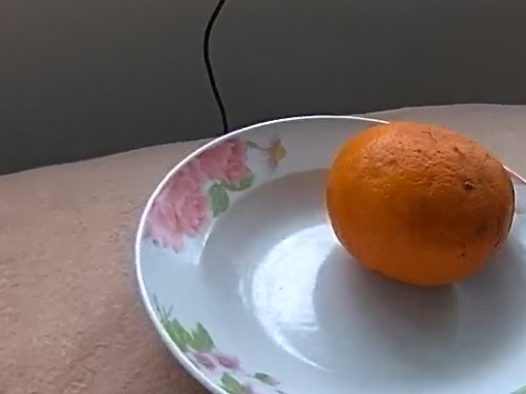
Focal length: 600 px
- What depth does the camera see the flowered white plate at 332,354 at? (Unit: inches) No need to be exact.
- About 8 inches.
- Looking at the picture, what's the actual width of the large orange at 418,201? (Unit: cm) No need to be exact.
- Roughly 7 centimetres.
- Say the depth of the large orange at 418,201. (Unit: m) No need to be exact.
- Roughly 0.20 metres from the viewpoint.
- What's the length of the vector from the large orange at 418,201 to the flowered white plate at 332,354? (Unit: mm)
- 63 millimetres
